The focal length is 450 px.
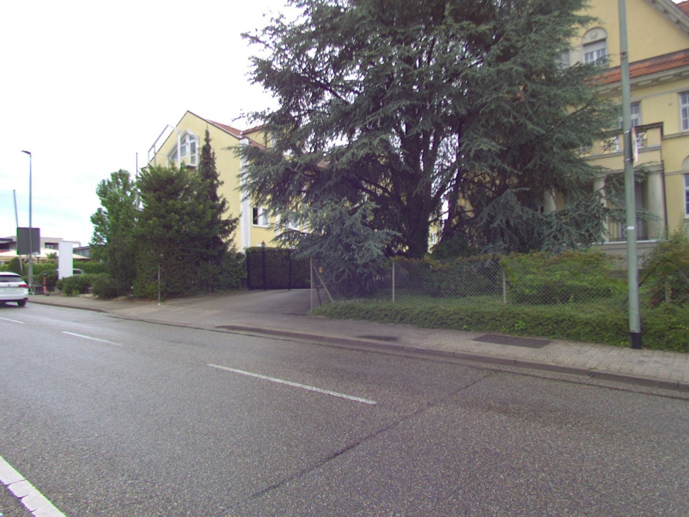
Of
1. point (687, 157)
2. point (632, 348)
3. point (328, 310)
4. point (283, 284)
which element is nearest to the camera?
point (632, 348)

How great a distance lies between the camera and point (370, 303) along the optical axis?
13173 millimetres

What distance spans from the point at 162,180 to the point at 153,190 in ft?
2.28

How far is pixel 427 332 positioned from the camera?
10059 mm

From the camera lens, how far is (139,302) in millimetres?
18708

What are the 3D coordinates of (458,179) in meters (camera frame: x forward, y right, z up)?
(14.32, 3.55, 2.42)

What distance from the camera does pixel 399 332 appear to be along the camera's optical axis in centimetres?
1013

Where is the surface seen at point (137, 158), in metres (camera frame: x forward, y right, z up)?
(22.06, -10.59, 4.96)

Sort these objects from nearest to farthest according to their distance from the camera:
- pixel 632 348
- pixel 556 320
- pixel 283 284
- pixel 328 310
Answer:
pixel 632 348 < pixel 556 320 < pixel 328 310 < pixel 283 284

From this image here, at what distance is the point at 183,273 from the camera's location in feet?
61.4

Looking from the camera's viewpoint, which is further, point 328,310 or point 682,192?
point 682,192

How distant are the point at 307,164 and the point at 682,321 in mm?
9428

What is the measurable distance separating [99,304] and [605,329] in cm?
1886

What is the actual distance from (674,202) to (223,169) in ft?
92.9

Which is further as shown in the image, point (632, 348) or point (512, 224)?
point (512, 224)

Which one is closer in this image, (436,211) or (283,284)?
(436,211)

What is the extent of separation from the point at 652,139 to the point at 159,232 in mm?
19282

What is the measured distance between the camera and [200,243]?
19.7m

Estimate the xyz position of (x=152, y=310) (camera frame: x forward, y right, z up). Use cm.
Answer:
(1614, -715, -189)

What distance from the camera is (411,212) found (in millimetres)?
16542

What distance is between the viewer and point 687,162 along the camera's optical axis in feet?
62.0

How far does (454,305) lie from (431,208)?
6.13 metres

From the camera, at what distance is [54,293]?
2542 cm
